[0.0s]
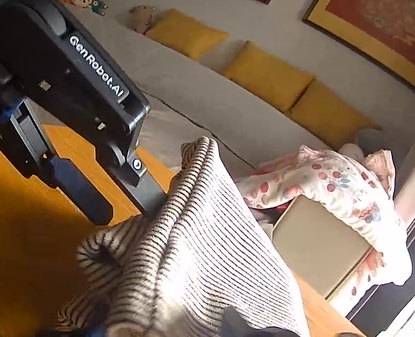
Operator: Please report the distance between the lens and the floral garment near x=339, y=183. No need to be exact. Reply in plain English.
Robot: The z-distance from the camera to the floral garment near x=339, y=183 is 0.8 m.
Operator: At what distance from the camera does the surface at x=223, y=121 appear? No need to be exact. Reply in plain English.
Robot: Measured from the camera, the surface at x=223, y=121 is 1.6 m away.
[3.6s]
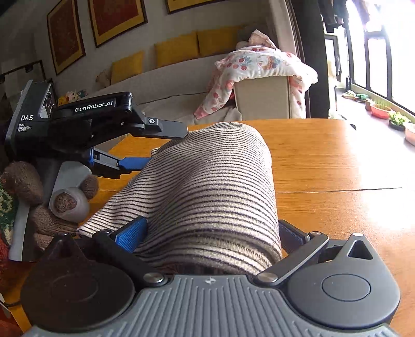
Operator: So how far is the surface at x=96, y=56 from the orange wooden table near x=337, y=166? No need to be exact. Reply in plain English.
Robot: The distance of the surface at x=96, y=56 from the orange wooden table near x=337, y=166 is about 2.3 m.
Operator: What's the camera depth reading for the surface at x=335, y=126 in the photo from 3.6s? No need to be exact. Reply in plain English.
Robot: From where the picture was taken, the surface at x=335, y=126 in the photo from 3.6s is about 0.3 m away.
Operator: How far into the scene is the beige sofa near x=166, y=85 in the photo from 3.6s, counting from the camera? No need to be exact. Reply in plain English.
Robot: As far as I can tell, the beige sofa near x=166, y=85 in the photo from 3.6s is 1.4 m from the camera.
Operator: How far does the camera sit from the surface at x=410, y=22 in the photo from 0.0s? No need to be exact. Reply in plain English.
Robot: The surface at x=410, y=22 in the photo from 0.0s is at a depth of 1.4 m.
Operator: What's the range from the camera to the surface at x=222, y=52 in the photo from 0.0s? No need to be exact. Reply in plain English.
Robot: The camera is separated from the surface at x=222, y=52 in the photo from 0.0s by 1.9 m.
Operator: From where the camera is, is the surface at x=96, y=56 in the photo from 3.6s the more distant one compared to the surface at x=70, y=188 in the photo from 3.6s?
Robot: yep
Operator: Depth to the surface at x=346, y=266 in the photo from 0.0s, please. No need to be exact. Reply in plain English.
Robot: The surface at x=346, y=266 in the photo from 0.0s lies at roughly 0.8 m from the camera.
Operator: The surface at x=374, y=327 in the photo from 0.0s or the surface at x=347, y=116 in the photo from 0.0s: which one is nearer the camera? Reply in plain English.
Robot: Of the surface at x=374, y=327 in the photo from 0.0s and the surface at x=347, y=116 in the photo from 0.0s, nearest the camera position is the surface at x=374, y=327 in the photo from 0.0s.
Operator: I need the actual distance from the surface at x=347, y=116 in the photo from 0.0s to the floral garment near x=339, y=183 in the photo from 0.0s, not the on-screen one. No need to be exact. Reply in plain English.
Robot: The estimated distance from the floral garment near x=339, y=183 in the photo from 0.0s to the surface at x=347, y=116 in the photo from 0.0s is 0.8 m.
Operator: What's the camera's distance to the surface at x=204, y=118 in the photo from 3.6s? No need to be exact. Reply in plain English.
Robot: From where the picture was taken, the surface at x=204, y=118 in the photo from 3.6s is about 0.9 m away.
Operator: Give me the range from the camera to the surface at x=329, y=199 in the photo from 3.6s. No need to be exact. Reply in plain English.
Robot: From where the picture was taken, the surface at x=329, y=199 in the photo from 3.6s is about 0.2 m away.
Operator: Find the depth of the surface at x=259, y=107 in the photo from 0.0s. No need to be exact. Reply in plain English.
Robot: The z-distance from the camera to the surface at x=259, y=107 in the photo from 0.0s is 1.6 m.
